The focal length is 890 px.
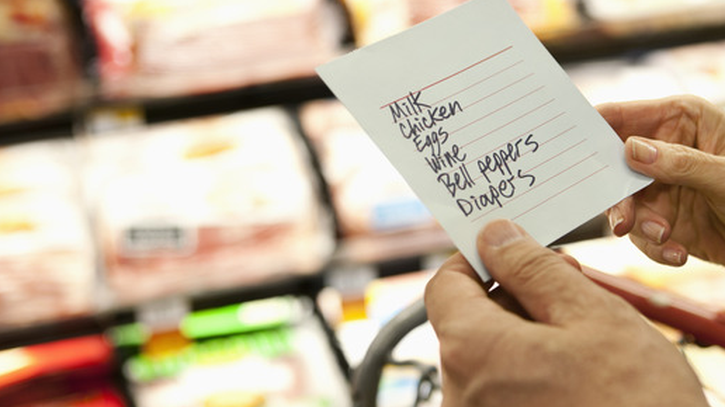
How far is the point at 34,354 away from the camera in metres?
2.11

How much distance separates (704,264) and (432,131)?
171 cm

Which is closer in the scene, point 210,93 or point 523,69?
point 523,69

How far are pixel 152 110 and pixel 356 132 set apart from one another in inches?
20.0

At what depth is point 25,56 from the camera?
2.08 meters

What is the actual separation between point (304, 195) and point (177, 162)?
1.04ft

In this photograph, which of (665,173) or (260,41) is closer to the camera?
(665,173)

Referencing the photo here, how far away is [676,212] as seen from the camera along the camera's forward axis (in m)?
1.15

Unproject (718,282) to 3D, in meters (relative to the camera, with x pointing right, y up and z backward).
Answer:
(0.94, -0.21, -2.31)

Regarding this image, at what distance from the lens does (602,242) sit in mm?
2333

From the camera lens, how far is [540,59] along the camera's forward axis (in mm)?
905

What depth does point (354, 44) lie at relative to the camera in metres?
2.16

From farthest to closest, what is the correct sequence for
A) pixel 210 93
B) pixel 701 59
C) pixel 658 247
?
pixel 701 59
pixel 210 93
pixel 658 247

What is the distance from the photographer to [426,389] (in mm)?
2047

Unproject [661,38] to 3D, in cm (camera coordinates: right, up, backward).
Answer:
(74, 41, -218)

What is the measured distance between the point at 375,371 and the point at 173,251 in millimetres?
1129

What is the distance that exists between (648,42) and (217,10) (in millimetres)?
1060

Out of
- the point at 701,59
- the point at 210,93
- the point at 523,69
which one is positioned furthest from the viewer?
the point at 701,59

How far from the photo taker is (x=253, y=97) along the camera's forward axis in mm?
2073

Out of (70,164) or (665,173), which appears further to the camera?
(70,164)

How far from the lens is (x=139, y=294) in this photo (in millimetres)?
2060

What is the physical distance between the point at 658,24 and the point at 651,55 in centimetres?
29

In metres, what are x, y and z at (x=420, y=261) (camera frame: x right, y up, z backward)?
(0.14, -0.14, -2.13)
